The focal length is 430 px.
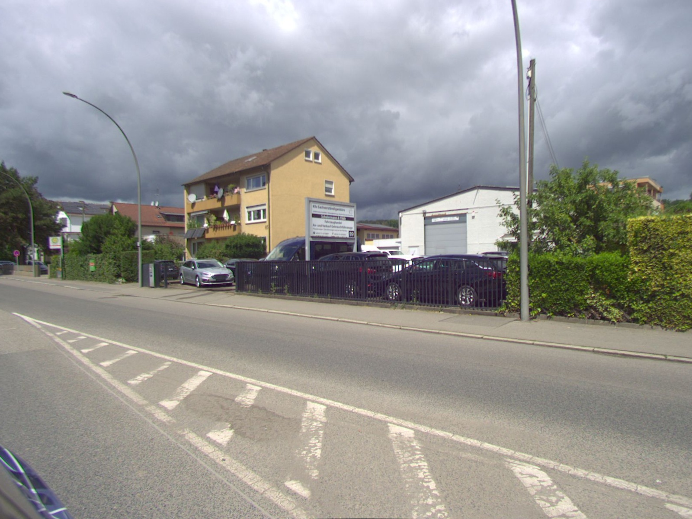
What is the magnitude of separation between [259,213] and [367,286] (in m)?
29.0

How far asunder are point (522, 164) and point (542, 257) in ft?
7.07

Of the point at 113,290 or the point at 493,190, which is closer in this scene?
the point at 113,290

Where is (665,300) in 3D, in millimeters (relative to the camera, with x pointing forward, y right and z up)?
(8175, 6254, -778)

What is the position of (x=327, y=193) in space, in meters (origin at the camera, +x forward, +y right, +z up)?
(44.89, -1.90, 6.67)

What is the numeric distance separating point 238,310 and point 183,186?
1402 inches

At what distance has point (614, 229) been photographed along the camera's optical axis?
9.06 metres

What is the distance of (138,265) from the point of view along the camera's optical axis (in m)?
29.0

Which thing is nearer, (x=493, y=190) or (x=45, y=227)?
(x=493, y=190)

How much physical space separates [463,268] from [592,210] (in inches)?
135

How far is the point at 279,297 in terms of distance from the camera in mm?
16268

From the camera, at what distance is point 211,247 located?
38356mm

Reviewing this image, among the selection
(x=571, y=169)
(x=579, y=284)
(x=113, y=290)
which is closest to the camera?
(x=579, y=284)

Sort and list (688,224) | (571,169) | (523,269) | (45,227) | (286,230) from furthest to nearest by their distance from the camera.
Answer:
(45,227), (286,230), (571,169), (523,269), (688,224)

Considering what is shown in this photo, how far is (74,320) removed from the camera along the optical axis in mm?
11447

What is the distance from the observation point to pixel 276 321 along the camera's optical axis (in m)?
11.2

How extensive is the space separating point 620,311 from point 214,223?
37.8 metres

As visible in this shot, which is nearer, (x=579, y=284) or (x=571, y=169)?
(x=579, y=284)

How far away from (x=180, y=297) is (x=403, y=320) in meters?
12.0

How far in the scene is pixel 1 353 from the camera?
727 cm

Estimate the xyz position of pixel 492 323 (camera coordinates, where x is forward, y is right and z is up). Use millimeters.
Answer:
(9655, 3330, -1409)

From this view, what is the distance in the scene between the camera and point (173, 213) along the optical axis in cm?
7411

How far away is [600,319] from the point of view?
901 cm
